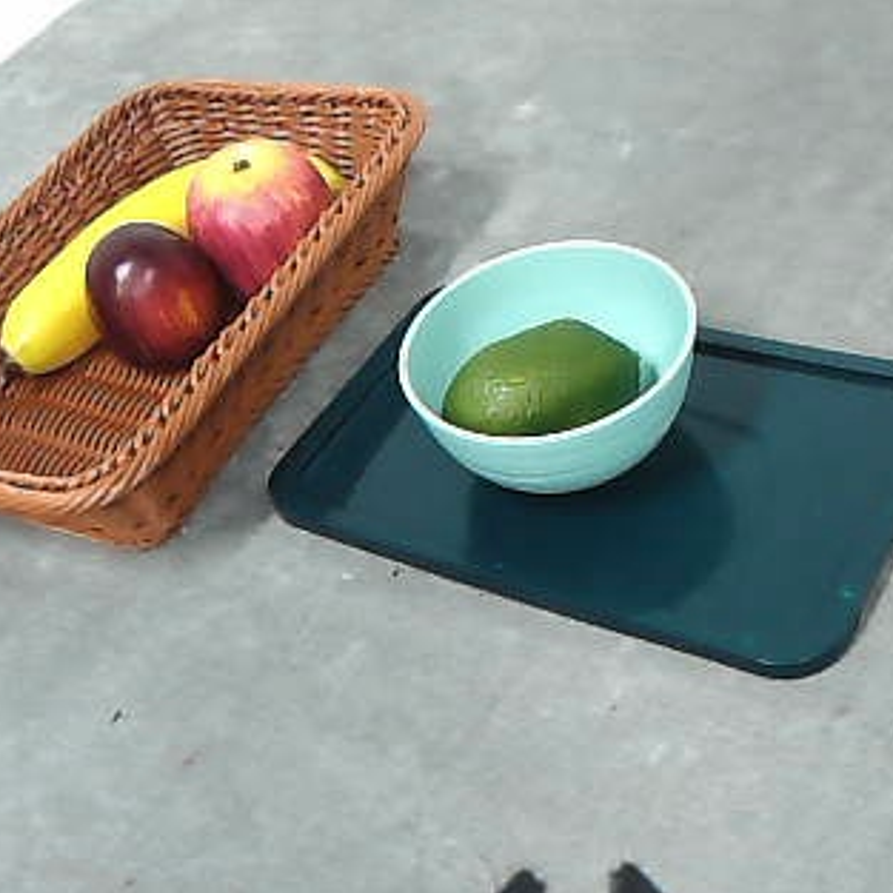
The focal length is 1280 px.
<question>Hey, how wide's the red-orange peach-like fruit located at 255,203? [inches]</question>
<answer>roughly 2.1 inches</answer>
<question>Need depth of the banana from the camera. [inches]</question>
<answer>roughly 24.1 inches</answer>
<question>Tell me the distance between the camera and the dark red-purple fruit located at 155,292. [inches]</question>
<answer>roughly 22.4 inches</answer>
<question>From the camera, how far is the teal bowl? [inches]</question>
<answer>roughly 21.2 inches</answer>
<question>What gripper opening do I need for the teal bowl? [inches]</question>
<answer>roughly 4.6 inches</answer>
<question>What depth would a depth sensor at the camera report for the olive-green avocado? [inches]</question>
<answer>roughly 19.9 inches</answer>
